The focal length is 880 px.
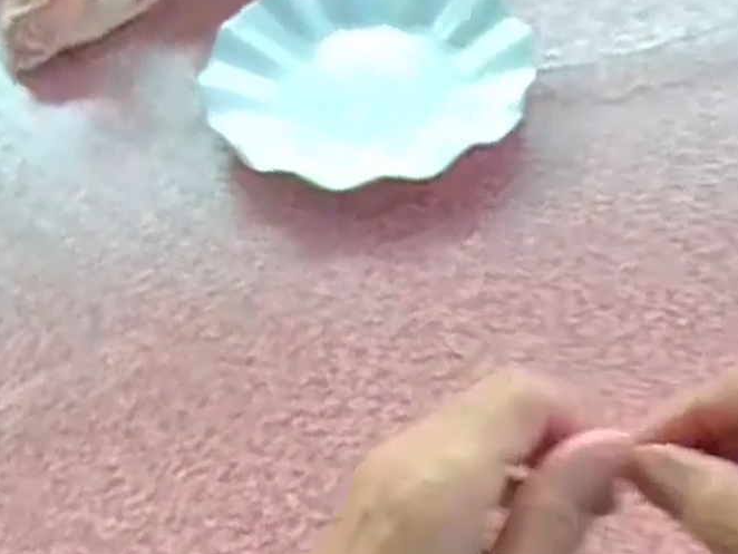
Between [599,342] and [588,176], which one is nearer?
[599,342]

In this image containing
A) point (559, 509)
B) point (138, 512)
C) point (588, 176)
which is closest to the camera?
point (559, 509)

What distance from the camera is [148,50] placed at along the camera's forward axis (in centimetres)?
56.5

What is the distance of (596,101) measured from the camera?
49.8cm

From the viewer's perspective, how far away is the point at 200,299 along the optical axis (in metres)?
0.45

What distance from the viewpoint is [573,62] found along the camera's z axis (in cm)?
51.5

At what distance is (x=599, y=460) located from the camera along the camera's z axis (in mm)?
237

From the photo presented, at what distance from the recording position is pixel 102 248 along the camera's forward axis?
47.6 centimetres

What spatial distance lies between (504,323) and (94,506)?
0.20 metres

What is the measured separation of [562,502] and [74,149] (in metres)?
0.39

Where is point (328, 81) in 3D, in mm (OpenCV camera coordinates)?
(-23, -112, 514)

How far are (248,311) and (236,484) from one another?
90 millimetres

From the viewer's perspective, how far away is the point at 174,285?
1.491ft

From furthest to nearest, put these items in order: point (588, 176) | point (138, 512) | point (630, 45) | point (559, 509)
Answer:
1. point (630, 45)
2. point (588, 176)
3. point (138, 512)
4. point (559, 509)

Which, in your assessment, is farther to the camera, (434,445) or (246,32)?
(246,32)

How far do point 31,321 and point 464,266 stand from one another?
0.22 m

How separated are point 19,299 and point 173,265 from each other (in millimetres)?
80

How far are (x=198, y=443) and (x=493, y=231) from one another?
0.592 ft

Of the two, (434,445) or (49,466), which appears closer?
(434,445)

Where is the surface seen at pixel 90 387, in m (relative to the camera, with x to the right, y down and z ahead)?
(-0.133, 0.053, 0.423)

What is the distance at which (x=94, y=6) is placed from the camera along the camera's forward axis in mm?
578

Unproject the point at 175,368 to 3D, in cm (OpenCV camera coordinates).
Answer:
(-9.3, 4.4, 42.4)

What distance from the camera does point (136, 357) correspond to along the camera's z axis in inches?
17.01
